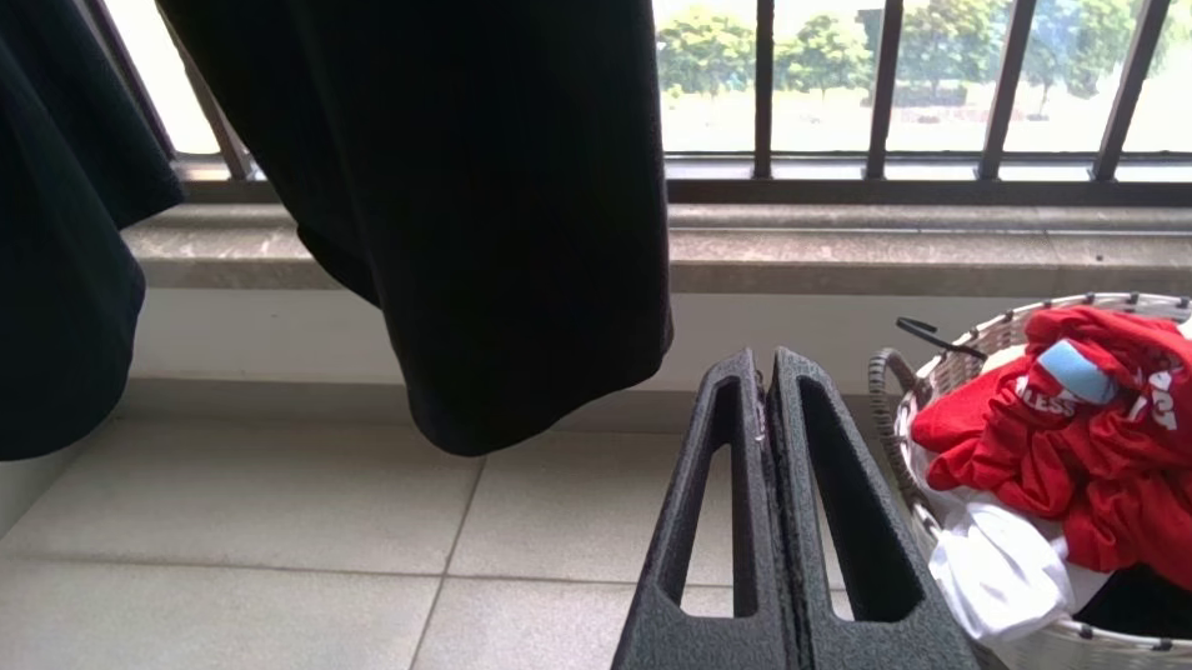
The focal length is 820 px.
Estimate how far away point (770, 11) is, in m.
0.814
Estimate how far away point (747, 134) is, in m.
0.935
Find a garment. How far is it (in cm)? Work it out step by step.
Position in the image: (1120, 433)
Edges: (1071, 561), (1181, 335)
Size in the image = √((1181 − 1071)² + (561 − 335)²) = 251 px
Physical size ≈ 15.4 cm
Depth = focal length × physical size / size in the image = 820 × 15.4 / 251 = 50.3 cm
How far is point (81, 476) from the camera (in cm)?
106.2
